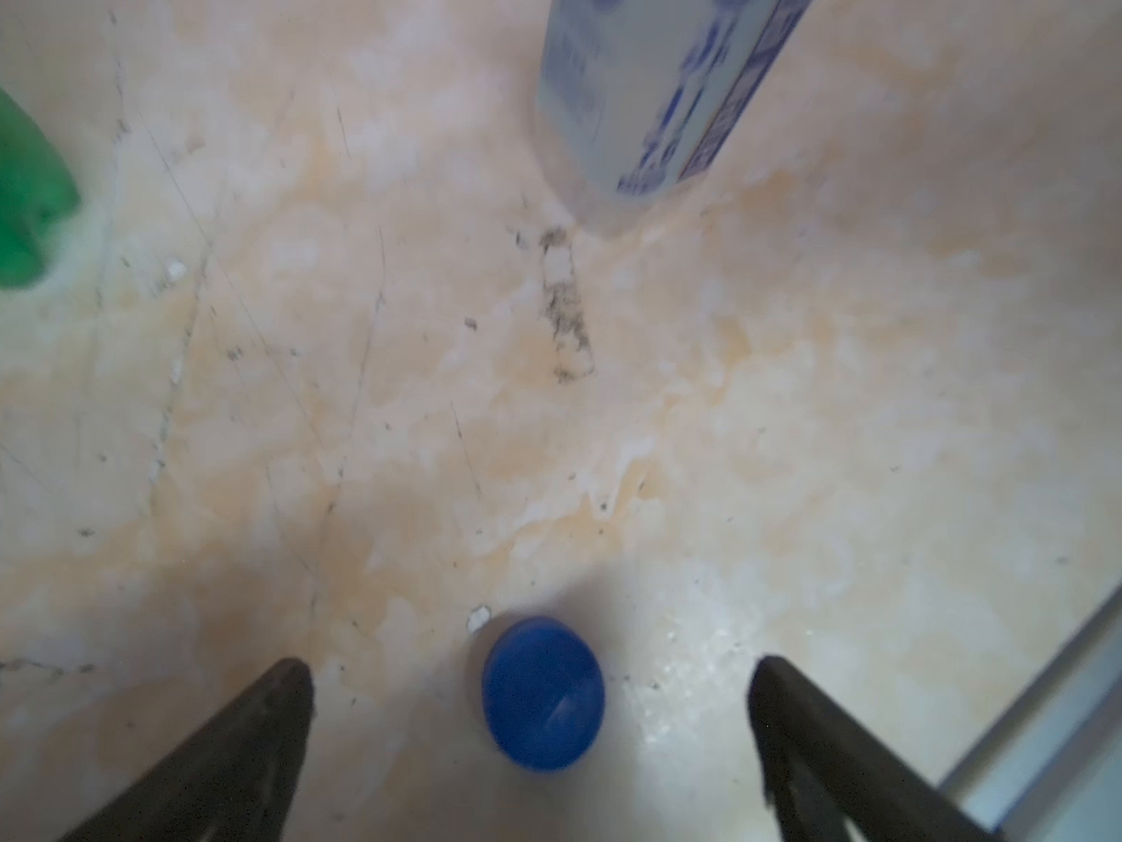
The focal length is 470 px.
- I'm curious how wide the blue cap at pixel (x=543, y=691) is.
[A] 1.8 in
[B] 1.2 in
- B
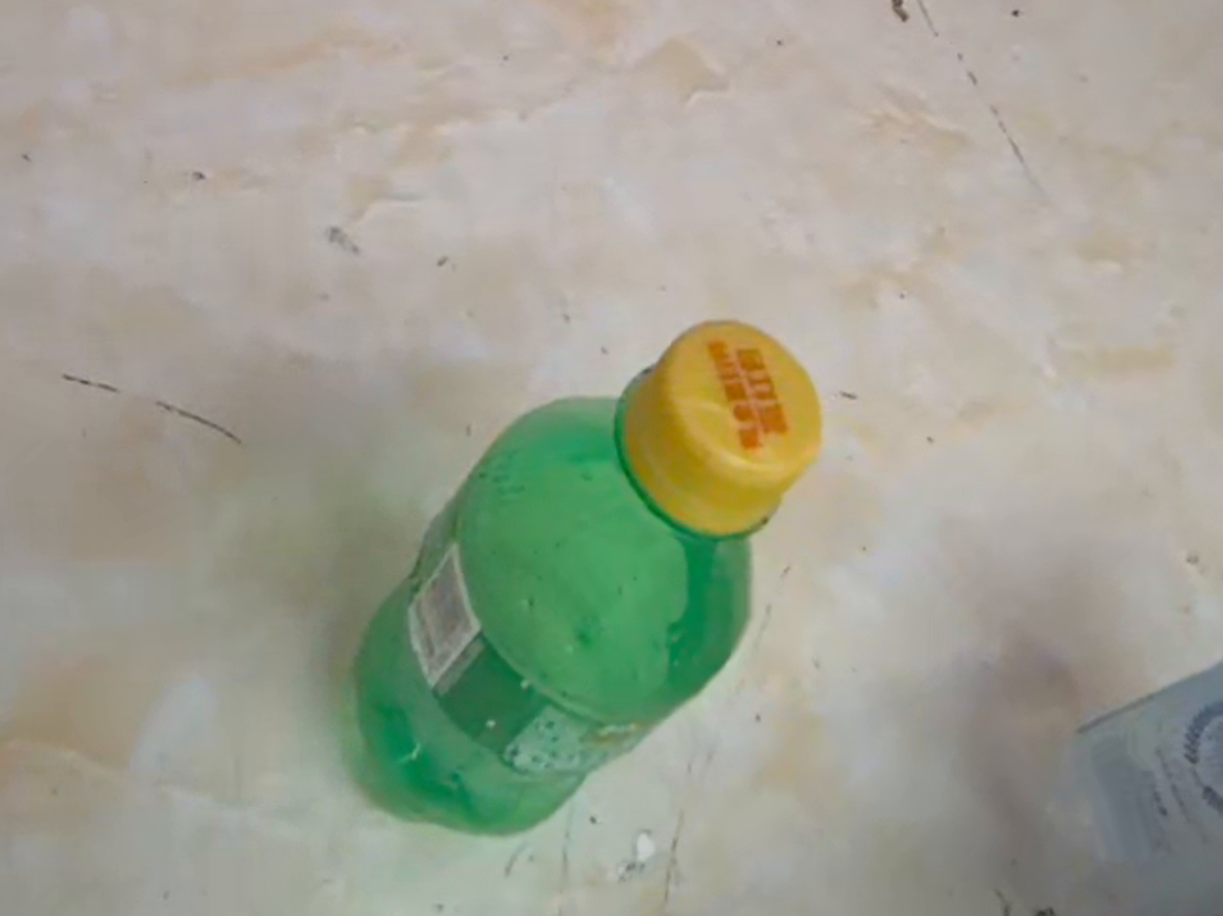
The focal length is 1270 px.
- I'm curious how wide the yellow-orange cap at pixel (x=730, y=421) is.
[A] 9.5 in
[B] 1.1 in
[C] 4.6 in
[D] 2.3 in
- B
